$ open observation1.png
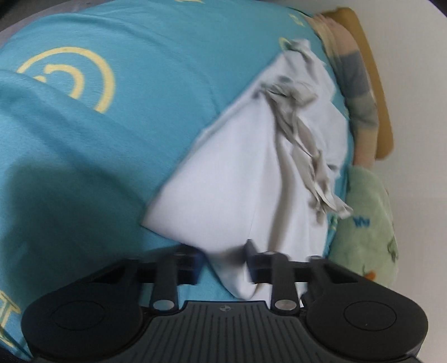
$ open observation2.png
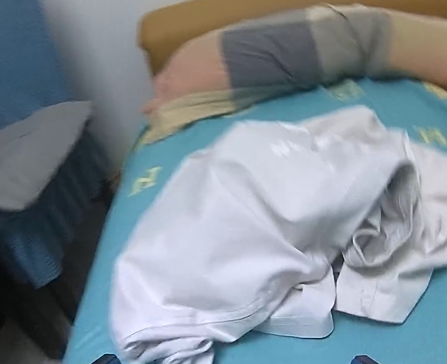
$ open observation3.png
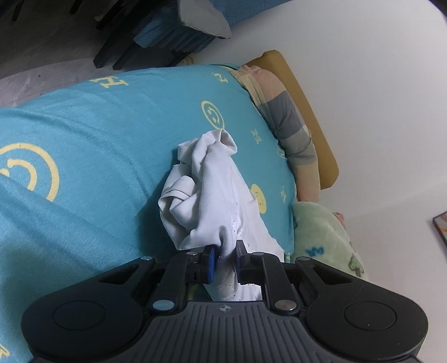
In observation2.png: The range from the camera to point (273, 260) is 0.283 m.
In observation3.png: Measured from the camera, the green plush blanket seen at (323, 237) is 0.543 m away.
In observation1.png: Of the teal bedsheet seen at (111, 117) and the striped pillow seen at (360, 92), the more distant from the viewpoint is the striped pillow.
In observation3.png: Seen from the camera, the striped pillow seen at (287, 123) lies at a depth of 0.734 m.
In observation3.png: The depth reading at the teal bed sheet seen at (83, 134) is 0.170 m.
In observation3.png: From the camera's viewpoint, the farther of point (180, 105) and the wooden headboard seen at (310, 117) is the wooden headboard seen at (310, 117).
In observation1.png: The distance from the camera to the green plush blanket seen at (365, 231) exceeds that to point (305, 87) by 0.289 m.
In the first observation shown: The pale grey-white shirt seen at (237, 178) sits 0.157 m from the camera.
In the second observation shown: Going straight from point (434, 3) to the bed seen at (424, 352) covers 0.971 m.
